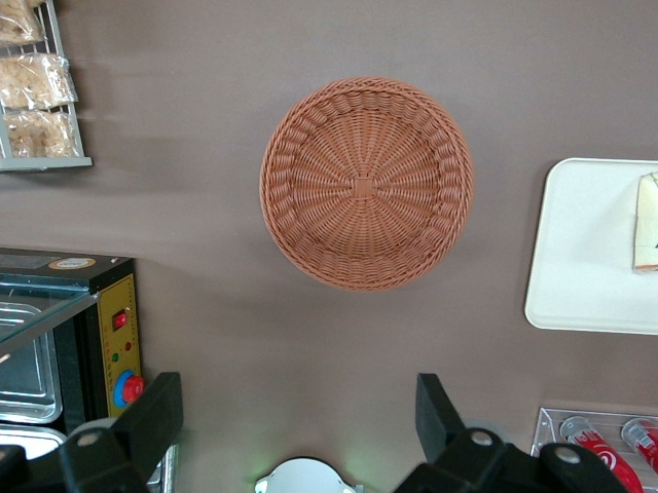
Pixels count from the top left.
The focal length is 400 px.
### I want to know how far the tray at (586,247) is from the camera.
About 0.601 m

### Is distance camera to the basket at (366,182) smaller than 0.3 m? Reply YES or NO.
NO

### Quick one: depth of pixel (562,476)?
About 0.089 m

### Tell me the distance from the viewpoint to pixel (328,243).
About 0.614 m

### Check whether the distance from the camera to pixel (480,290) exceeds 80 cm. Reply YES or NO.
NO

